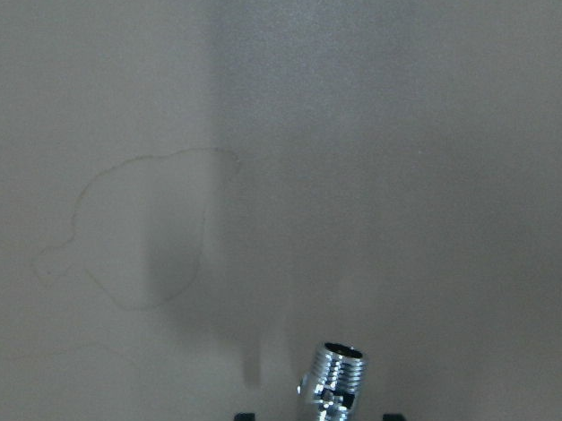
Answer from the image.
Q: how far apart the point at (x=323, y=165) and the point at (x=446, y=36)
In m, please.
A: 0.079
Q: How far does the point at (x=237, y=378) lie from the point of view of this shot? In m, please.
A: 0.190
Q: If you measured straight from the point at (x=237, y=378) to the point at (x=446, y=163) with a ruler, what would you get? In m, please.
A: 0.135
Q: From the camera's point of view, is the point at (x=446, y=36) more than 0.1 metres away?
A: yes
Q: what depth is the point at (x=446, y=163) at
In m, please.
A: 0.183
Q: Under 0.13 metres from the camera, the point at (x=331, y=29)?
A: no
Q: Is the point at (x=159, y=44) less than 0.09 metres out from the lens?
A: no
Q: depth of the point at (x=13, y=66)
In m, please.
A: 0.195
